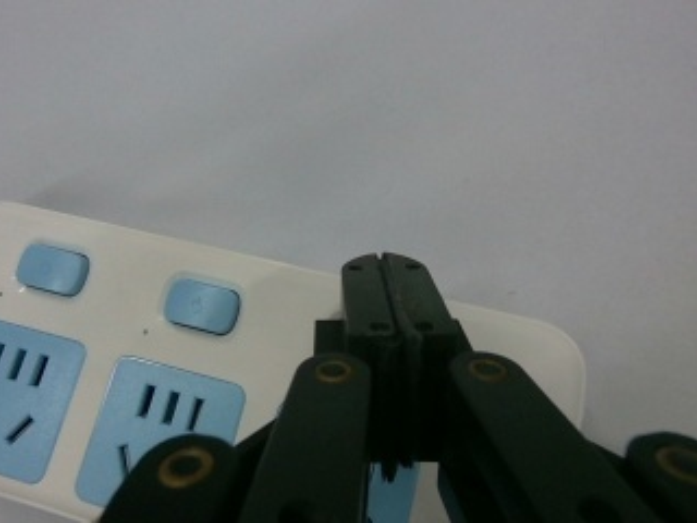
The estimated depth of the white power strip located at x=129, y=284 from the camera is 11.9 centimeters.
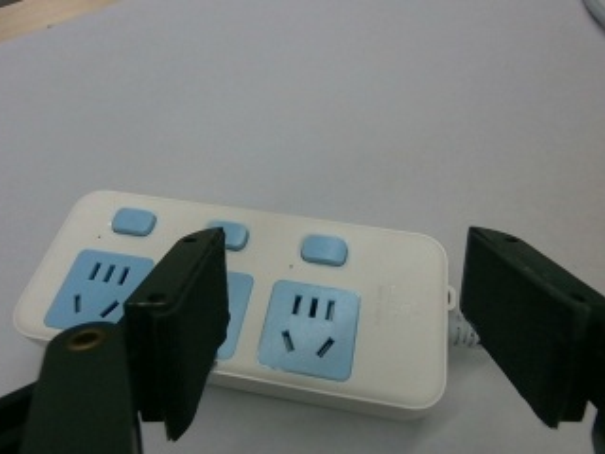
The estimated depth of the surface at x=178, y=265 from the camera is 8.3 centimeters.
